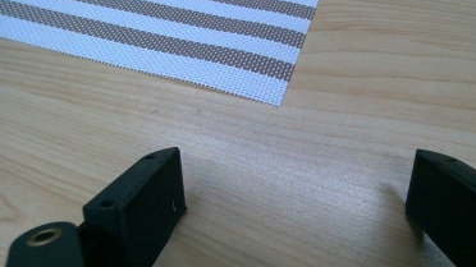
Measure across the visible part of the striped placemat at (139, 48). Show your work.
True size ~ 13.0 cm
Endpoints: (44, 48), (300, 48)
Size in pixels = 300 - 44 = 256 px
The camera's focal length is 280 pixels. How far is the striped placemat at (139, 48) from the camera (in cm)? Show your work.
Distance from the camera = focal length * true size / size in pixels = 280 * 13.0 / 256 = 14.2 cm
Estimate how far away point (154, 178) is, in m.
0.070
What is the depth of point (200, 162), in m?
0.110
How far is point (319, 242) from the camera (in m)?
0.096
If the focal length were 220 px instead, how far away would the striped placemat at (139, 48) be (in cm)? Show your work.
Distance from the camera = focal length * true size / size in pixels = 220 * 13.0 / 256 = 11.2 cm
